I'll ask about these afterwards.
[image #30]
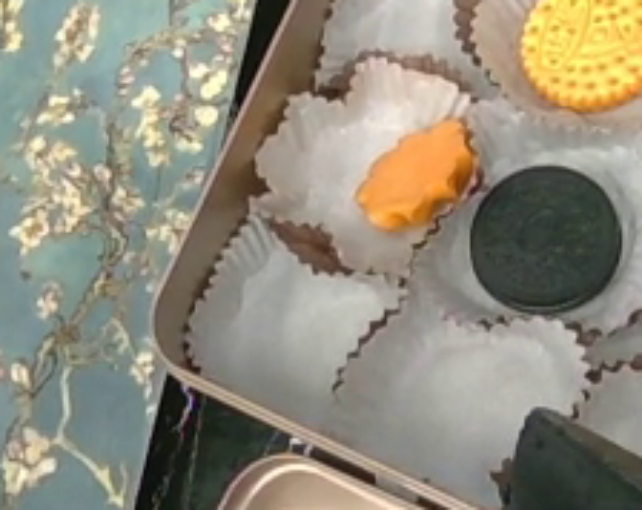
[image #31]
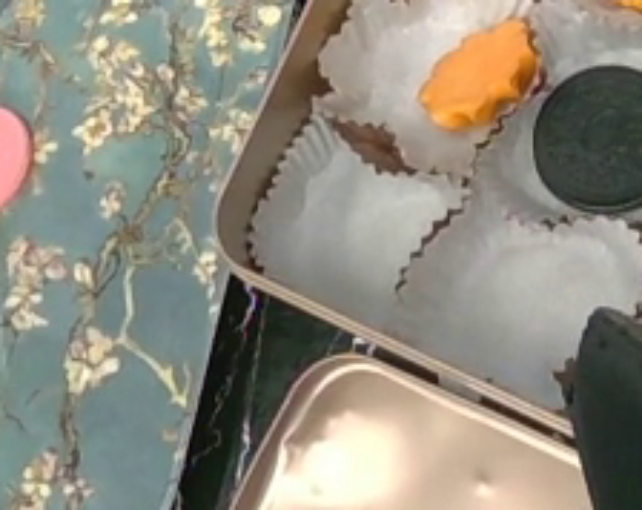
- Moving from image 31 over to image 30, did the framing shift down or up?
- up
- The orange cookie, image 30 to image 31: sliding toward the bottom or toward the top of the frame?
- toward the top
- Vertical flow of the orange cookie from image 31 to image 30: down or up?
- down
